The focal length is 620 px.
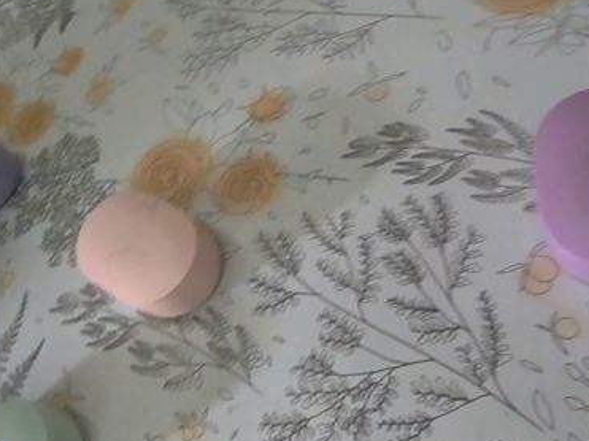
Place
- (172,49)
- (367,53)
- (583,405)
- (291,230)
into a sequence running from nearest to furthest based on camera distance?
(583,405) < (291,230) < (367,53) < (172,49)

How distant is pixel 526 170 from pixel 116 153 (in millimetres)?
185

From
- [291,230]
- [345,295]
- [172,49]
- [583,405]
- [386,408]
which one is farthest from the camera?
[172,49]

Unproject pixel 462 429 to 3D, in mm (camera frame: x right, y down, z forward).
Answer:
(51, 63, 185)

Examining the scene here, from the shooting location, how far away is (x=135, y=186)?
0.927 feet

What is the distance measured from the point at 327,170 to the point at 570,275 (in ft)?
0.322

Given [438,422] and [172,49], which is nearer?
[438,422]

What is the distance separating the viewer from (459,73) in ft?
0.786

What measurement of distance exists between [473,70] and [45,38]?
252 mm

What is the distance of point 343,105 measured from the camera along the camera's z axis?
0.839ft

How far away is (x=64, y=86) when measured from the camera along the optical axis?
336 mm

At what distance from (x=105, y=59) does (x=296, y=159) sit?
0.141 meters

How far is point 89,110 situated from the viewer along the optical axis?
12.56 inches

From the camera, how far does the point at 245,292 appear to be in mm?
236

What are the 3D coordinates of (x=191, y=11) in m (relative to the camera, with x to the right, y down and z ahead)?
(-0.053, -0.107, 0.320)

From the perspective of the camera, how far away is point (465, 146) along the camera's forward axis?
0.739 feet

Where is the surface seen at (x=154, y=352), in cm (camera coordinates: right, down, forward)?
(-5.4, 5.1, 24.1)

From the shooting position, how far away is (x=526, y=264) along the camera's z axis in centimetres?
19.8

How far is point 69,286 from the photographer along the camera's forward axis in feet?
0.895

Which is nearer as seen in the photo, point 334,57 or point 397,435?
point 397,435

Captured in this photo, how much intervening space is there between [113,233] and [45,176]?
94 mm

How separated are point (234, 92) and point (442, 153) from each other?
0.104 m

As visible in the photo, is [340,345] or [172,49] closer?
[340,345]
